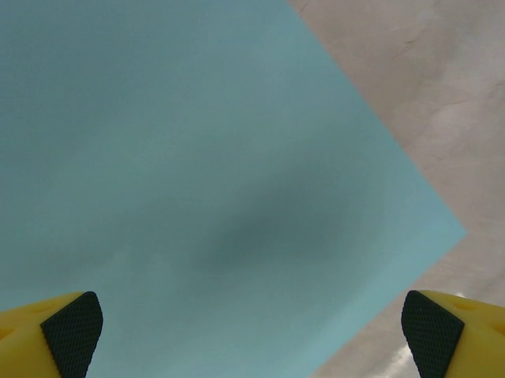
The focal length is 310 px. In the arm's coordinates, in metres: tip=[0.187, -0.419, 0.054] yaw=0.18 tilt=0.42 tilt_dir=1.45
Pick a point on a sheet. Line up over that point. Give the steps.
Sheet: at (197, 157)
Where the gripper would land: (239, 272)
Offset right in the picture ≈ -0.015 m
Offset up in the picture ≈ 0.046 m
Picture right, in the arm's axes = (cos(yaw), sin(yaw)) = (cos(0.18), sin(0.18)) = (0.984, 0.179)
Picture up, in the arm's axes = (-sin(yaw), cos(yaw)) = (-0.179, 0.984)
Move = offset right × picture right + offset up × picture up = -0.015 × (0.984, 0.179) + 0.046 × (-0.179, 0.984) = (-0.023, 0.043) m
Target = tip + move = (0.187, -0.419) + (-0.023, 0.043) = (0.164, -0.376) m
Length of the move = √((-0.023)² + 0.043²) = 0.049 m
Lined up already (within 0.02 m)? 0.049 ≥ 0.02, so no
